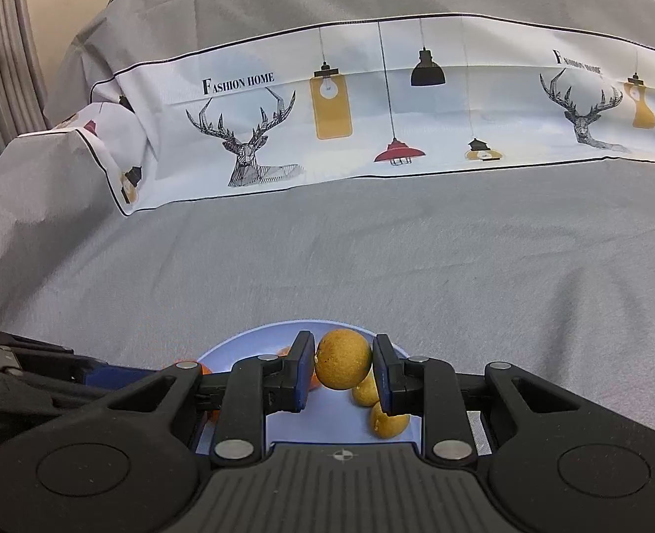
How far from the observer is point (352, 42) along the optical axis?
1.727ft

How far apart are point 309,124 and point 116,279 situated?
39.5 cm

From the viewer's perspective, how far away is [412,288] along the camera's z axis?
34.3 centimetres

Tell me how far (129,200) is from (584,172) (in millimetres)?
744

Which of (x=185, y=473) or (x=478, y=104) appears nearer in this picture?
(x=185, y=473)

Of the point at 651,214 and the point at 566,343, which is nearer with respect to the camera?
the point at 566,343

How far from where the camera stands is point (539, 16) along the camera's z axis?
45.4 cm

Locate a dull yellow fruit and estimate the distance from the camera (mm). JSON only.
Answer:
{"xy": [342, 359], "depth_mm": 131}

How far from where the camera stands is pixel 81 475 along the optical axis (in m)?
0.044

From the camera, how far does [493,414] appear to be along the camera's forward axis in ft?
0.262

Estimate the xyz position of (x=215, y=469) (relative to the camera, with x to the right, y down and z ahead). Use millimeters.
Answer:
(-19, 35, 55)

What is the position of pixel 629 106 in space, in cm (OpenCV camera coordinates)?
(57.2, -30.0, 48.0)

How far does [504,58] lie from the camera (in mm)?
494

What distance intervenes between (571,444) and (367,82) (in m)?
0.608

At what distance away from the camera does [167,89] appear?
563 millimetres

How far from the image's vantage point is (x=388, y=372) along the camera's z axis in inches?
4.06

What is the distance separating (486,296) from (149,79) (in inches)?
25.00

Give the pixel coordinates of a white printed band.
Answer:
(397, 120)

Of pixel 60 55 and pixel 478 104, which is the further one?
pixel 60 55
